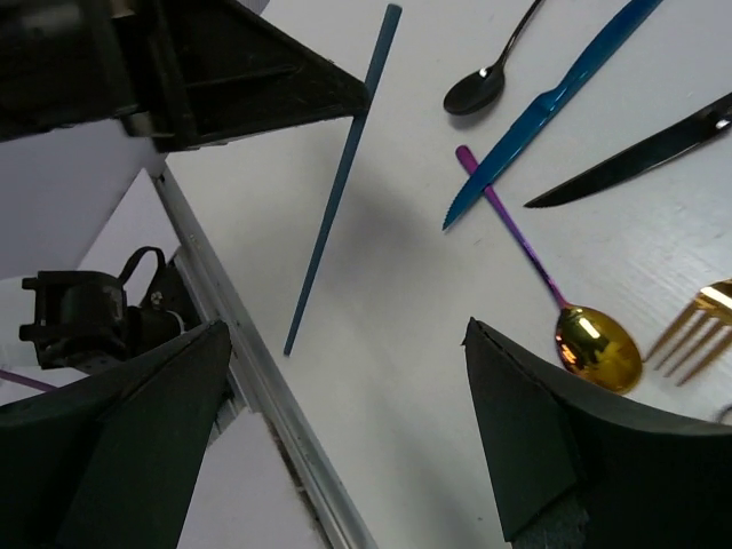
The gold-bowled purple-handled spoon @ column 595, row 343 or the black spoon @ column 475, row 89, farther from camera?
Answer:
That would be the black spoon.
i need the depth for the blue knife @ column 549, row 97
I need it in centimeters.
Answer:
The depth is 31.1 cm.
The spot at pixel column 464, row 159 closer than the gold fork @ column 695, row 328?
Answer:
Nope.
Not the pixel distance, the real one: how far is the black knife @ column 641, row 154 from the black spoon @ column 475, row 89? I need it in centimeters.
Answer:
That's roughly 12.8 cm.
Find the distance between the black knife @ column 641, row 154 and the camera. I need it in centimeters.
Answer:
It's 27.2 cm away.
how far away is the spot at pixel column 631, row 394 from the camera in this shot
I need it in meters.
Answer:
Approximately 0.249 m.
